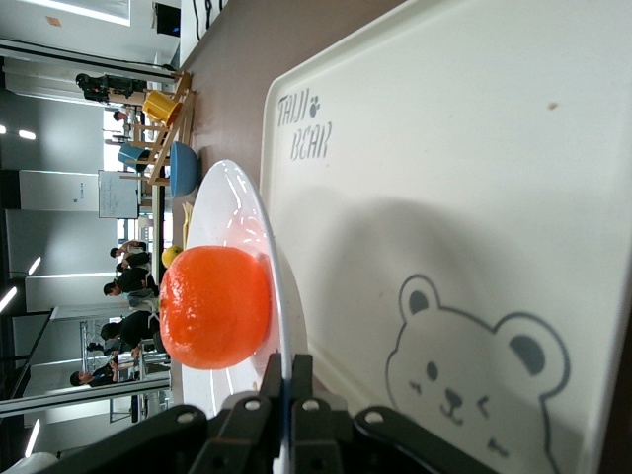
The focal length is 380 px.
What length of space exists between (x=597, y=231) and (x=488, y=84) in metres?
0.08

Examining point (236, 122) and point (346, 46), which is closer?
point (346, 46)

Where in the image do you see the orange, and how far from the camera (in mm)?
(214, 307), 193 mm

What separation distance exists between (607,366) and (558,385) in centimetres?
2.0

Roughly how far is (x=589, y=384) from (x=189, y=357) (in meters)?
0.17

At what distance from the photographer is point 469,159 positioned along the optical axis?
0.18 meters

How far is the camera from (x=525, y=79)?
0.508 ft

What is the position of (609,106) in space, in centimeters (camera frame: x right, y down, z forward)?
(9.8, -4.5, 12.7)

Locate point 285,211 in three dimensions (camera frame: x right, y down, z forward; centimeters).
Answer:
(-3.2, -2.7, 38.3)

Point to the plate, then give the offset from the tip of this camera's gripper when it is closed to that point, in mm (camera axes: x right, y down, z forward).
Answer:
(222, 211), offset (-54, -78, 95)

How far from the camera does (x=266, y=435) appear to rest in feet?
0.36

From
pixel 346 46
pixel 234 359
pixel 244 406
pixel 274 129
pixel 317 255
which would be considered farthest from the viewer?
pixel 274 129

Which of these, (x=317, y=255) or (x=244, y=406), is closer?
(x=244, y=406)

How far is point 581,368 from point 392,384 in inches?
4.58

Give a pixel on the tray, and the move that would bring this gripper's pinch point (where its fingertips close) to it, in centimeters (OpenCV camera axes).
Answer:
(444,178), offset (7.5, -9.1, 3.1)

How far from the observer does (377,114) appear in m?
0.25

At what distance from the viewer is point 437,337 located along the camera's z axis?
198 mm

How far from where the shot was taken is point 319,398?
0.12 metres

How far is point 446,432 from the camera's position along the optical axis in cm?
19.2

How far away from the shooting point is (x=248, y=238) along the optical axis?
0.764 feet
